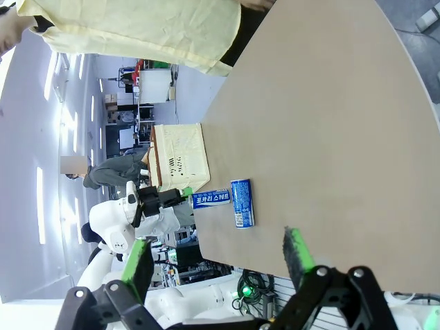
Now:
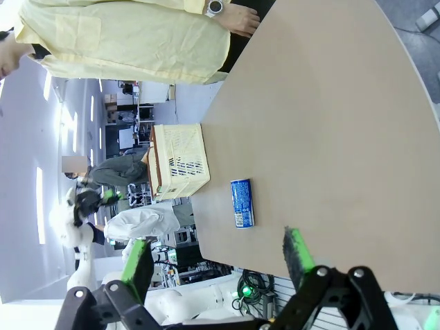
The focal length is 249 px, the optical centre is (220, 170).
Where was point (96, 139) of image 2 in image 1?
[96, 139]
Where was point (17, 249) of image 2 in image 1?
[17, 248]
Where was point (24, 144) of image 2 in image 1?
[24, 144]
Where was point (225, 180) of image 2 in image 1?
[225, 180]
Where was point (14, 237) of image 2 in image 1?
[15, 237]
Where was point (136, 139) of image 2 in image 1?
[137, 139]
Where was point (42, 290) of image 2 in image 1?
[42, 289]
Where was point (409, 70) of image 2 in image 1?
[409, 70]
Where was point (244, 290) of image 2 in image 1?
[244, 290]
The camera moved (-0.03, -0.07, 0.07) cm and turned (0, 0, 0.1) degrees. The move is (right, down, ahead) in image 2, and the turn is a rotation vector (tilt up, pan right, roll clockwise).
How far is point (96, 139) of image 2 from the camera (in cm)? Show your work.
Match in image 1: (96, 139)
Lens distortion: too large to triangulate
Depth by eye ≈ 471.4 cm
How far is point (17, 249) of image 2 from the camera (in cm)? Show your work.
Match in image 1: (17, 248)
Lens distortion: too large to triangulate
Depth by eye ≈ 206.4 cm
